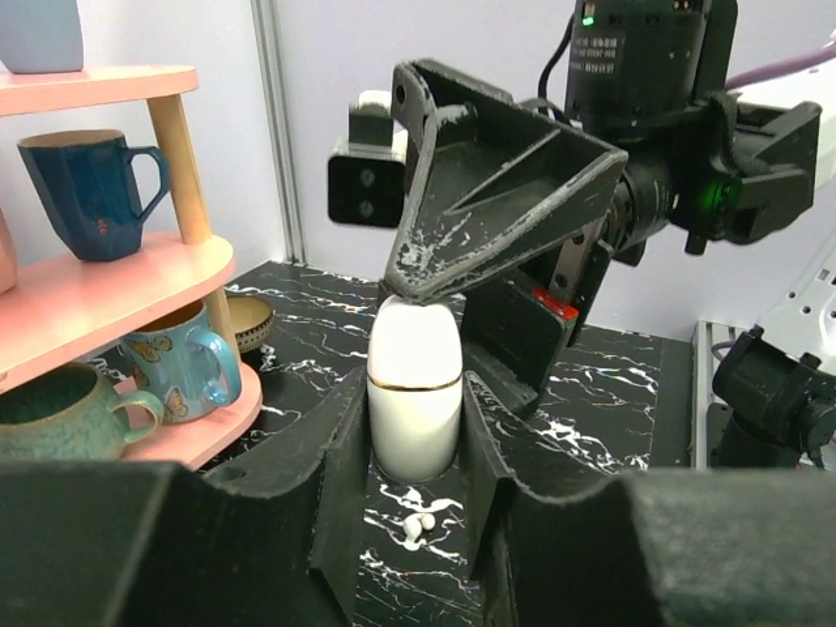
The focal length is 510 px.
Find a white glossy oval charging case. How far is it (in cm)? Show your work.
Location: (413, 366)
Endpoints: (414, 305), (414, 482)
Apparent size = 482 - 305 = 177 px
True size ~ 4.4 cm
Depth = focal length * true size / apparent size = 510 * 4.4 / 177 = 12.7 cm
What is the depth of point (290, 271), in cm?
93.6
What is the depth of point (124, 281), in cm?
45.2
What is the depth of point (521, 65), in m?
0.704
